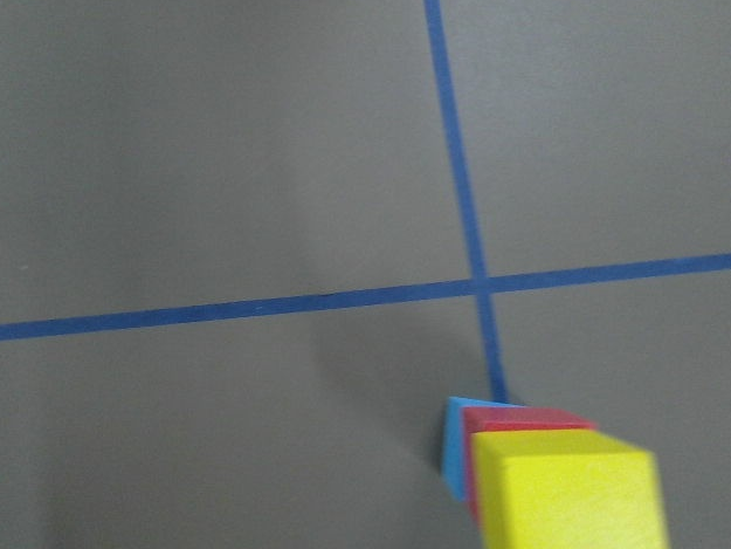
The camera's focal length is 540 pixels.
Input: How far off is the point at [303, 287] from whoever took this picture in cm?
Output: 32.9 cm.
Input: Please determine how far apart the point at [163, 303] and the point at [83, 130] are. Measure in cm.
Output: 12.1 cm.
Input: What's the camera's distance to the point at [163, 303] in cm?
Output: 32.8 cm.
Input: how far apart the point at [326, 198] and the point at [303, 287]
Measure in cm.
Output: 5.7 cm.
